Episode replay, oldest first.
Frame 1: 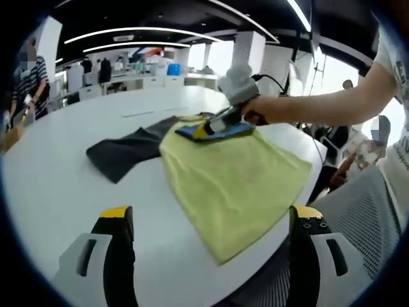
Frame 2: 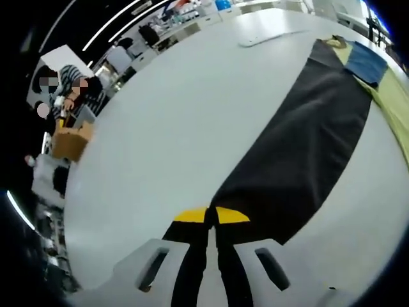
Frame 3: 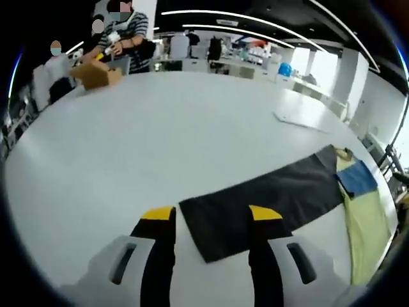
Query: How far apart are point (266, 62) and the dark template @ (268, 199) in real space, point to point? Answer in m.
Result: 2.511 metres.
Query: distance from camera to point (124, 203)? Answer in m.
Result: 0.152 metres.
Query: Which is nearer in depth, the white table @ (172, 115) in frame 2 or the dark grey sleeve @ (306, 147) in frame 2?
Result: The dark grey sleeve.
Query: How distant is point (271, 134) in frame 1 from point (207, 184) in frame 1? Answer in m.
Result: 0.355 metres.
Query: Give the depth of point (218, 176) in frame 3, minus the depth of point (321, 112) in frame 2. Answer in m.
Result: 0.084 metres.
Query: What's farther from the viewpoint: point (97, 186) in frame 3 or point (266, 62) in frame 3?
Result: Point (266, 62) in frame 3.
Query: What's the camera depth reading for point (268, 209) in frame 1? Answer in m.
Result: 0.199 metres.
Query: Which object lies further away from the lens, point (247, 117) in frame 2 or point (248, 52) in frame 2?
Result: Point (248, 52) in frame 2.
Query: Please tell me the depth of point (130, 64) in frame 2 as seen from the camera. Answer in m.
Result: 1.459 metres.
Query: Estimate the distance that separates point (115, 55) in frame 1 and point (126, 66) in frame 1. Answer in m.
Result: 0.815 metres.
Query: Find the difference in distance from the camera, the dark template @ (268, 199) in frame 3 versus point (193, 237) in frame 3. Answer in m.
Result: 0.046 metres.
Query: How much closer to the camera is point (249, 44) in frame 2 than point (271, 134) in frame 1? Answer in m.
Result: 0.203 metres.
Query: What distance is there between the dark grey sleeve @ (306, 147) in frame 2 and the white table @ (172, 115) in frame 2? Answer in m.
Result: 0.227 metres.
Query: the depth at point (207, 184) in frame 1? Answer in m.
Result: 0.229 metres.
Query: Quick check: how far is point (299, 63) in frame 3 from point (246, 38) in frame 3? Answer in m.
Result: 2.458 metres.
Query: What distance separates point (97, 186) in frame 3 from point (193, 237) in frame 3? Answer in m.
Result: 0.173 metres.
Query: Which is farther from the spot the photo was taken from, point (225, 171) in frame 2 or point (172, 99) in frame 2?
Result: Point (172, 99) in frame 2.
